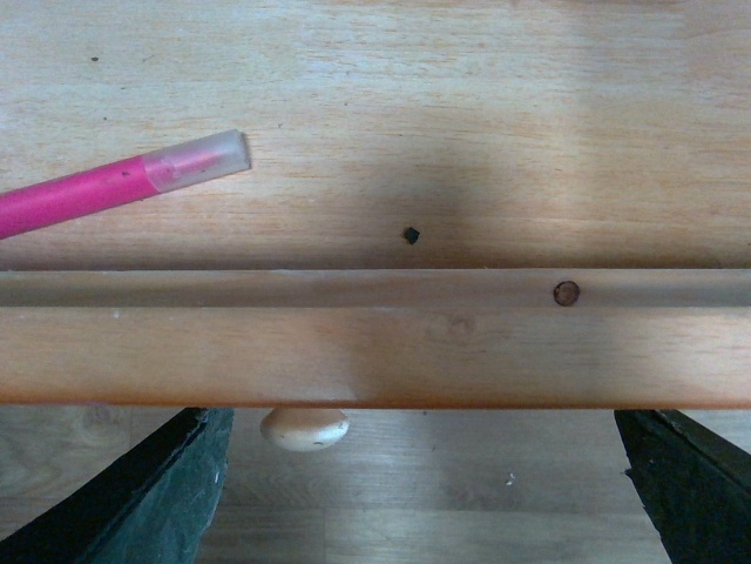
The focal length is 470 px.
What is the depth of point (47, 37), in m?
0.17
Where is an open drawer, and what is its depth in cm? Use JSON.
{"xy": [376, 341], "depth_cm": 6.7}
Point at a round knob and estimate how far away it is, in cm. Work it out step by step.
Pixel: (306, 428)
Endpoints: (261, 430), (347, 430)
Apparent size = 347 - 261 = 86 px
True size ≈ 2.4 cm
Distance = focal length * true size / apparent size = 470 * 2.4 / 86 = 13.1 cm
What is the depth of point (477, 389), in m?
0.07
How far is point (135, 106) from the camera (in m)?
0.17
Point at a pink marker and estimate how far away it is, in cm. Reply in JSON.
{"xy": [119, 185], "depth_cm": 16.0}
